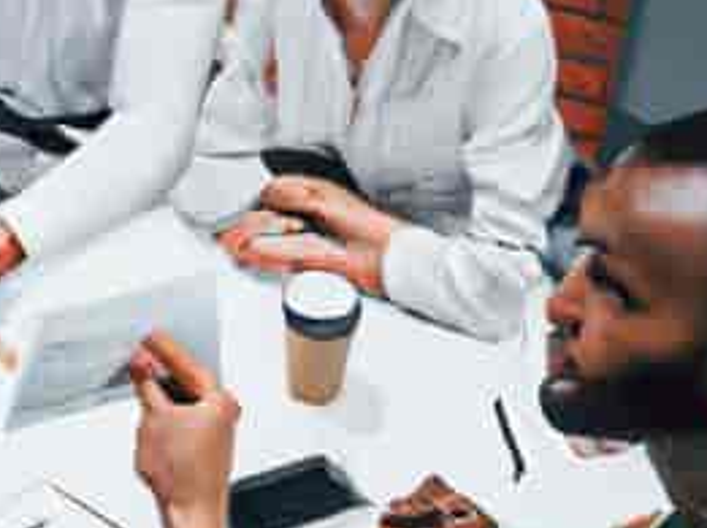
(1) How far does the smartphone seen at x=285, y=510 sit from the disposable coffee cup seen at x=318, y=334?
Solution: Best guess: 0.16 m.
(2) From the image, estimate how long the disposable coffee cup really is.
Solution: Somewhere around 0.11 m.
(3) Range to the disposable coffee cup?
Solution: I'd estimate 1.75 m.
(4) distance camera the smartphone
Solution: I'd estimate 1.69 m.
